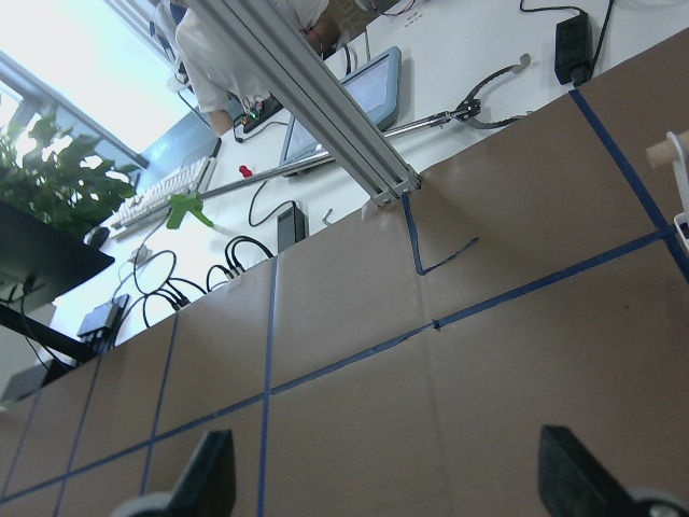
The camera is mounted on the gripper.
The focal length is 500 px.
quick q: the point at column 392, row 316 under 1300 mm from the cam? yes
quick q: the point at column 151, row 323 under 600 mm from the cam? no
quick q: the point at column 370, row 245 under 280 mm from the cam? no
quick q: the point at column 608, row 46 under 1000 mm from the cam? yes
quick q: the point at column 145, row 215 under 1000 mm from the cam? no
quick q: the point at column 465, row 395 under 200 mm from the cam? no
